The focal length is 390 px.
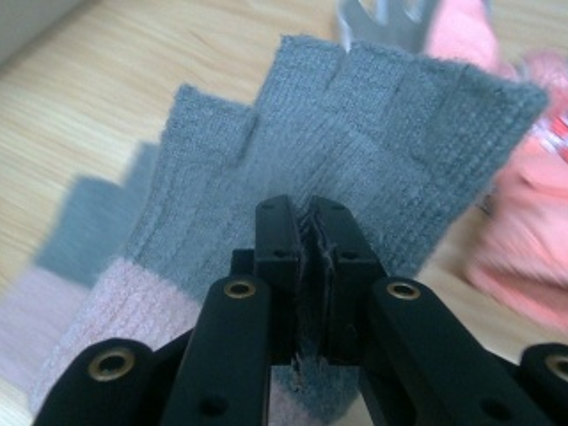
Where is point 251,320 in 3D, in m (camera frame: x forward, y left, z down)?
(0.063, 0.005, 0.018)

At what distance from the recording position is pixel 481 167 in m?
0.101

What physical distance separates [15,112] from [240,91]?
0.168m

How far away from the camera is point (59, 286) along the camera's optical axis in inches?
8.10

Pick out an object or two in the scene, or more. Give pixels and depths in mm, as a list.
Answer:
- grey-and-pink knit glove [382, 123]: 124 mm

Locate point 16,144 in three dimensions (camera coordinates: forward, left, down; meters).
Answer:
(0.258, 0.187, -0.048)

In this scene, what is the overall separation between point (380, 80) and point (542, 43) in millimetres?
278

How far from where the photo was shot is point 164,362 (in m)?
0.059

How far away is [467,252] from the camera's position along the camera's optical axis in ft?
0.734

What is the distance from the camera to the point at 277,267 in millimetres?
77

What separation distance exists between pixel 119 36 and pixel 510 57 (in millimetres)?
319

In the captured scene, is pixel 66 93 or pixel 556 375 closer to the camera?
pixel 556 375

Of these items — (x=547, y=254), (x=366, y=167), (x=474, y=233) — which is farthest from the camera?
(x=474, y=233)

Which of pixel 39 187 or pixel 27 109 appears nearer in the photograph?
pixel 39 187

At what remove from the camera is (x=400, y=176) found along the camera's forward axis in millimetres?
113

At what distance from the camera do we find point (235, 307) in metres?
0.066

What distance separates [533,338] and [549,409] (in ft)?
0.585

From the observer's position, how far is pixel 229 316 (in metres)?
0.064
